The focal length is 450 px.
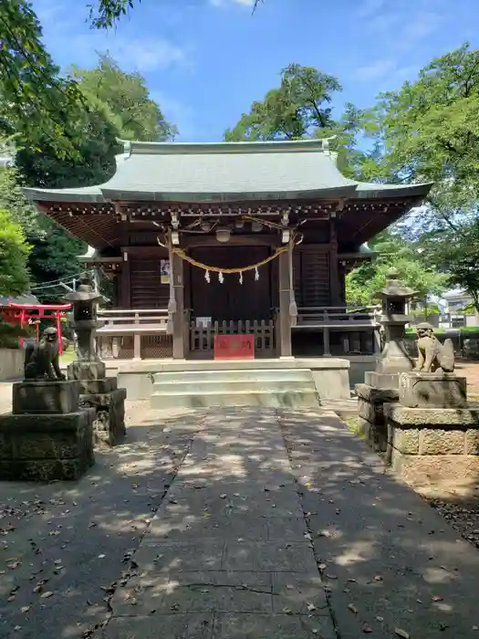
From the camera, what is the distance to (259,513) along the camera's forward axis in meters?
3.48

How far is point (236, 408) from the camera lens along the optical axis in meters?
8.23

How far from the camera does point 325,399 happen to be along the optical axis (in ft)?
32.1

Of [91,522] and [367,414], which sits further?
[367,414]

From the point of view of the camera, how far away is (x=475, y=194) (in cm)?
1655

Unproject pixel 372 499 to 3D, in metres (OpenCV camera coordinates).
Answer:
(1.14, 1.54, 3.86)

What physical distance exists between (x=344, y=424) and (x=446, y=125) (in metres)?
13.1

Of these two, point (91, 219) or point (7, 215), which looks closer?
point (91, 219)

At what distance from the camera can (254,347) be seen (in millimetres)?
10914

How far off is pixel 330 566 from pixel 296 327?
8.53m

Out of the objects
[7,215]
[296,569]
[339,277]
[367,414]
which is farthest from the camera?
[7,215]

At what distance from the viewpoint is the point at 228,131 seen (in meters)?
34.2

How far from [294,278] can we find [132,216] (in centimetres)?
489

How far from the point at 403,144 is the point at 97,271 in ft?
40.5

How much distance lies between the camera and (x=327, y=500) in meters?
3.85

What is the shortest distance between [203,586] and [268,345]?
9275 mm

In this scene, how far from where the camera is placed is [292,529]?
3.19 m

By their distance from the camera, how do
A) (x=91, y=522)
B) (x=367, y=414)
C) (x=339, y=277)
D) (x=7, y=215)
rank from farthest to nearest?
(x=7, y=215), (x=339, y=277), (x=367, y=414), (x=91, y=522)

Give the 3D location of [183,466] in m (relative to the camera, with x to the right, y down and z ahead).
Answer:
(-0.59, 1.56, 4.79)

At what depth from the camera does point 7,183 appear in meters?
23.3

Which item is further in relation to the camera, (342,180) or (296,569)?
(342,180)

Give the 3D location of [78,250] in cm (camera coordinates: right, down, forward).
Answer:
(-1012, -431, 2817)

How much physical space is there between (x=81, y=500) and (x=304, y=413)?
4.72m
